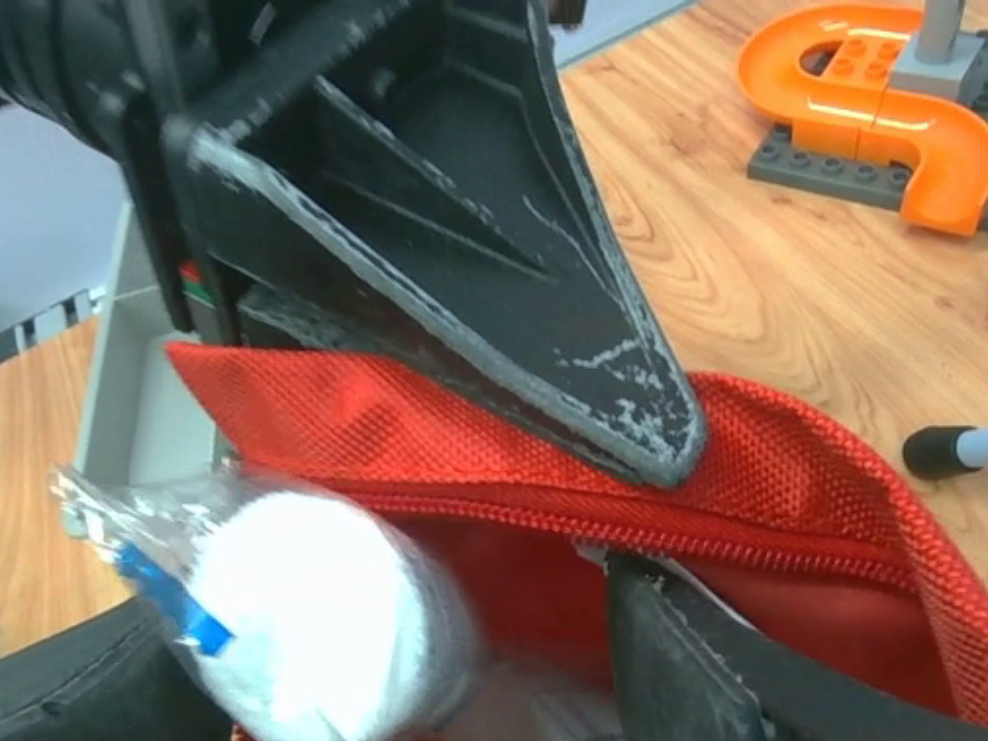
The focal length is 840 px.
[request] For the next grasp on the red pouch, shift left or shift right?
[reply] Right.
